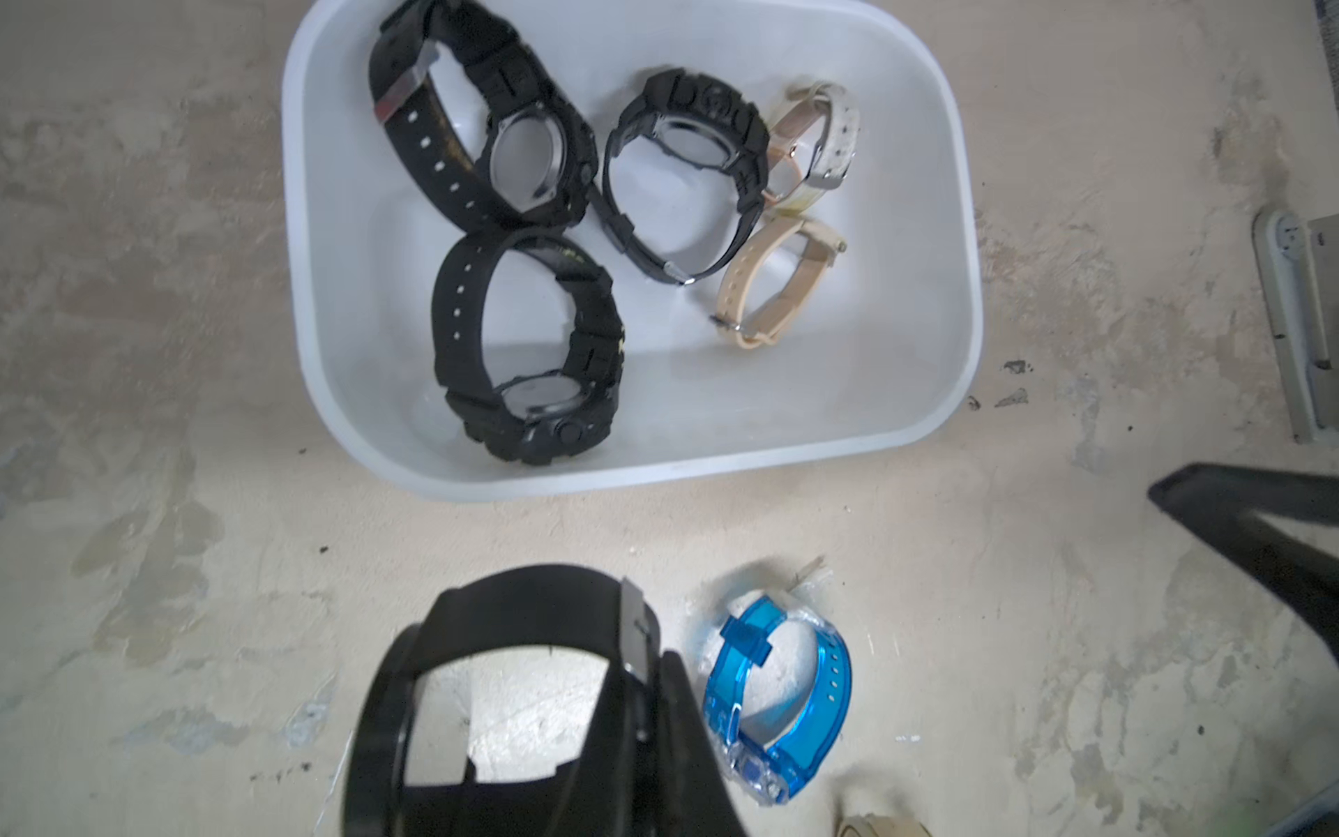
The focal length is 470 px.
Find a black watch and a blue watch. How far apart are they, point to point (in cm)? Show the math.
Black watch: at (690, 111), depth ~ 18.2 cm
Blue watch: at (774, 771), depth ~ 19.1 cm
Gap across the image ~ 25.0 cm
Depth gap = 19.1 - 18.2 = 0.9 cm
Total distance = sqrt(gap across the image**2 + depth gap**2) = sqrt(25.0**2 + 0.9**2) = 25.0 cm
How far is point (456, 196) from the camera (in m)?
0.15
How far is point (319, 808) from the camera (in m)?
0.18
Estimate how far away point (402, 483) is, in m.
0.14
